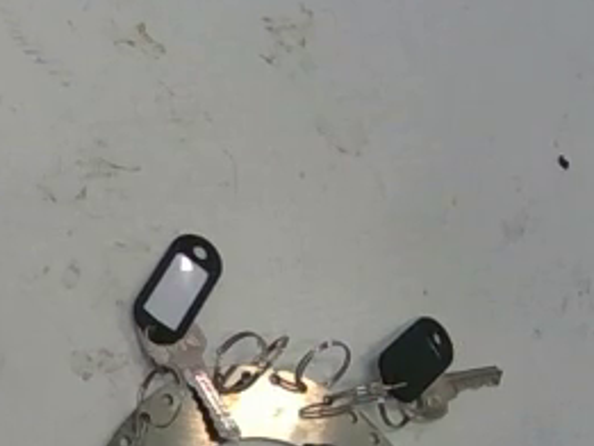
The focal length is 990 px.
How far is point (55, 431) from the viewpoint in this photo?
31.6 centimetres

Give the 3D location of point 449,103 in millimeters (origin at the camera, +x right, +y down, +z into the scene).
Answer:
(62, -50, 470)

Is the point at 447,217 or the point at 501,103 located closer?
the point at 447,217

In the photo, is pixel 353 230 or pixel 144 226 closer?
pixel 144 226

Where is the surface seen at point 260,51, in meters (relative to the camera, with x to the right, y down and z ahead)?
(-0.017, -0.070, 0.426)

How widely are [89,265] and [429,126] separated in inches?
6.95

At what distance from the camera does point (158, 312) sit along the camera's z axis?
13.75 inches

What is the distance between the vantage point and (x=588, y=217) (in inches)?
19.19

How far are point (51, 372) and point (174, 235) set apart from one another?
0.244 feet

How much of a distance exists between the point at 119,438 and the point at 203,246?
0.268 feet

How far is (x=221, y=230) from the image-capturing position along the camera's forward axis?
38.2 centimetres

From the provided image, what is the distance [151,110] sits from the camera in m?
0.386

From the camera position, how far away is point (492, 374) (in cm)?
42.3

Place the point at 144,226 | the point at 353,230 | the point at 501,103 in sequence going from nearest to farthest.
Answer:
the point at 144,226, the point at 353,230, the point at 501,103

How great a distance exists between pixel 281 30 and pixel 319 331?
0.430 ft

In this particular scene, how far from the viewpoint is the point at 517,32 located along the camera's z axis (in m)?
0.510

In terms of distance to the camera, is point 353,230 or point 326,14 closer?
point 353,230

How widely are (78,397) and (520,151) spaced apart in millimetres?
245

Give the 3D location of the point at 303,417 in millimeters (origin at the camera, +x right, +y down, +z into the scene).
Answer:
(2, 71, 368)

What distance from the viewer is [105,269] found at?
0.350 m

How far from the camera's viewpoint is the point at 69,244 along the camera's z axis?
13.60 inches

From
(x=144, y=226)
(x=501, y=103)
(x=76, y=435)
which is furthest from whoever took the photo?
(x=501, y=103)

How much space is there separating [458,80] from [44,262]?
22.1 cm
